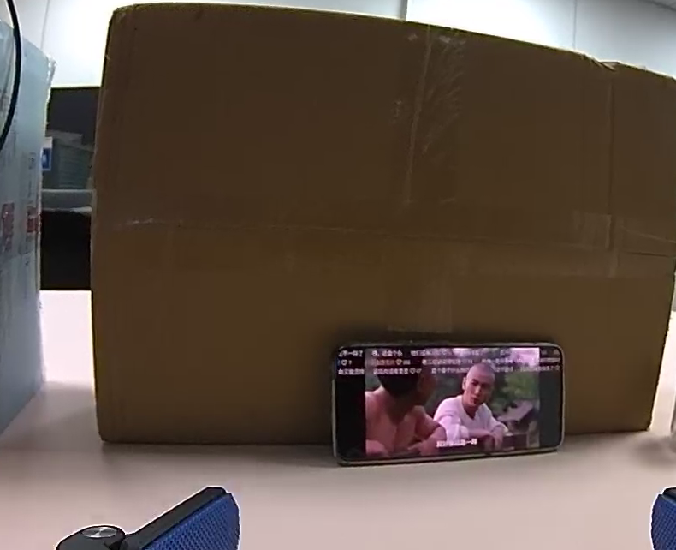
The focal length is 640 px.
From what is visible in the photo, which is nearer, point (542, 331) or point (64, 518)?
point (64, 518)

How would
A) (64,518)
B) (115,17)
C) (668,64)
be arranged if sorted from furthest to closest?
(668,64)
(115,17)
(64,518)

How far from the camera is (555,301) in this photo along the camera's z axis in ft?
1.42

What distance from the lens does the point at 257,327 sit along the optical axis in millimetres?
404

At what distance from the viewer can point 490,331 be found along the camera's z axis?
1.406 feet

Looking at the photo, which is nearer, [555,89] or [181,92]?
[181,92]

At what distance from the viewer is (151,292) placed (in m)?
0.39

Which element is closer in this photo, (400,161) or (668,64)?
(400,161)

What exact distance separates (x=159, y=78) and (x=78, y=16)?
4129mm

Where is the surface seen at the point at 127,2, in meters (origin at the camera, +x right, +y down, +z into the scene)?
(-1.448, -1.806, 3.823)

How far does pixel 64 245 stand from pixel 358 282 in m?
1.45

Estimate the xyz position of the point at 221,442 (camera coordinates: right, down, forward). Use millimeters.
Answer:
(-80, 109, 413)

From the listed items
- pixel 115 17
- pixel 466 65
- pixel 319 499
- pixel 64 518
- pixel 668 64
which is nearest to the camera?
pixel 64 518

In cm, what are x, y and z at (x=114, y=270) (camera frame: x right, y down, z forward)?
(-14.1, -0.5, 38.6)

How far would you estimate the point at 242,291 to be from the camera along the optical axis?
1.310 feet

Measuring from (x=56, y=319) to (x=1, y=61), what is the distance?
1.562 ft

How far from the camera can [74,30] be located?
3.80 meters

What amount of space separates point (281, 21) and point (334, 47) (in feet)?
0.13

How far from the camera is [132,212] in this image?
1.258 feet

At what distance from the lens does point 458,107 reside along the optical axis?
40.9 centimetres

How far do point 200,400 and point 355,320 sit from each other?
0.11 meters

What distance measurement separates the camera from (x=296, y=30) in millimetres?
390

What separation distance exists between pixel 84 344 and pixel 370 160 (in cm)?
41.7
